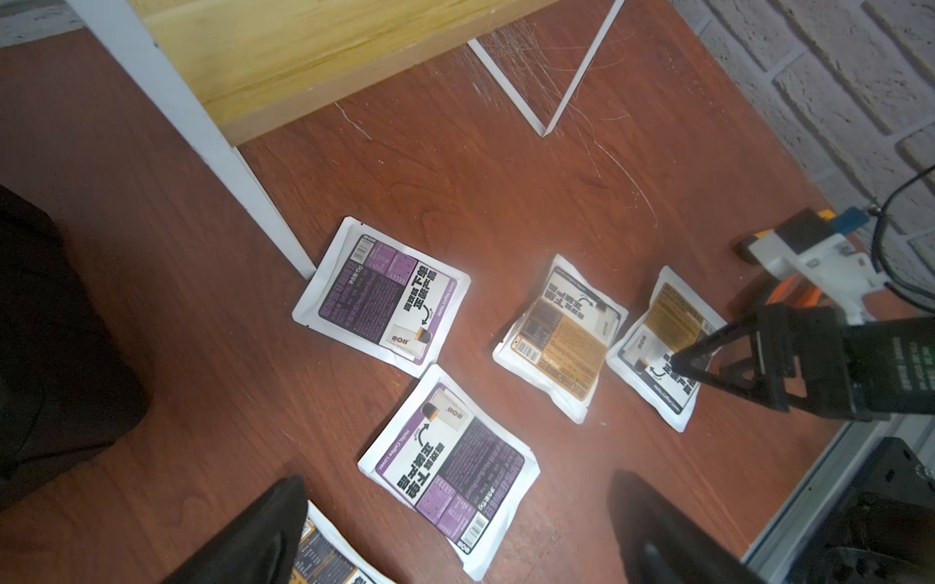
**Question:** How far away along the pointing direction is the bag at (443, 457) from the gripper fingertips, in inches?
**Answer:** 4.5 in

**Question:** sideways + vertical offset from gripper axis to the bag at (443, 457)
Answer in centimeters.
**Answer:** left 1.4 cm, down 13.2 cm

